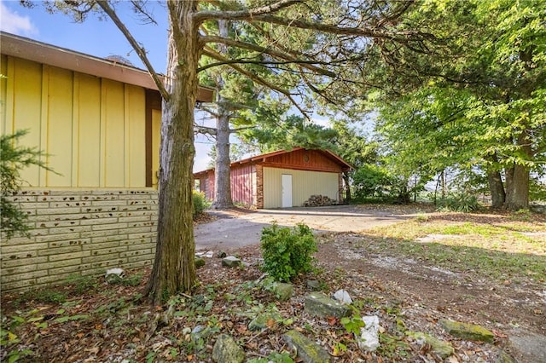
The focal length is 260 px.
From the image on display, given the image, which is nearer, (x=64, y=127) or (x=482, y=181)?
(x=64, y=127)

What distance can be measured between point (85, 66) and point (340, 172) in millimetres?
16347

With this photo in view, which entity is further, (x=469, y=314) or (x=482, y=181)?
(x=482, y=181)

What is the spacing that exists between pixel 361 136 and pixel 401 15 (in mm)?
16756

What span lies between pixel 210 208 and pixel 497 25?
40.3ft

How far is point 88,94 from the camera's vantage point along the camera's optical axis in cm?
349

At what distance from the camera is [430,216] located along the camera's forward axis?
9.91 meters

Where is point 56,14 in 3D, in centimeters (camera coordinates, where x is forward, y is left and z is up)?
(280, 232, 179)

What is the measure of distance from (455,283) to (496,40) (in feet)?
30.3

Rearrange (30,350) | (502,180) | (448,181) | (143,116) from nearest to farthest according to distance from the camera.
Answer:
(30,350)
(143,116)
(502,180)
(448,181)

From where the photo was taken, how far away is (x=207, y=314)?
233 cm

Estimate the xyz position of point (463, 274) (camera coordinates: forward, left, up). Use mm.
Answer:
(3889, -2837, -1390)

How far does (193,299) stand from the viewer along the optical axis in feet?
8.39

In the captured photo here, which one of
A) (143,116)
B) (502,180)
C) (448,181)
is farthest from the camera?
(448,181)

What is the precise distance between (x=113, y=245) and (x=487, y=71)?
8.36 meters

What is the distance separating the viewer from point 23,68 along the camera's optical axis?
3.09 metres

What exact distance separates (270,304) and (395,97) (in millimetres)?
3613

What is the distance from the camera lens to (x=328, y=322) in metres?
2.27

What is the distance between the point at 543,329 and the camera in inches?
99.1

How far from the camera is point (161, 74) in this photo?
3018 millimetres

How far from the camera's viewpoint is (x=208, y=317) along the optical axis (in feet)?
7.47

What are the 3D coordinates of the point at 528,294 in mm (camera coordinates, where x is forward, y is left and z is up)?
(3258, -3185, -1409)
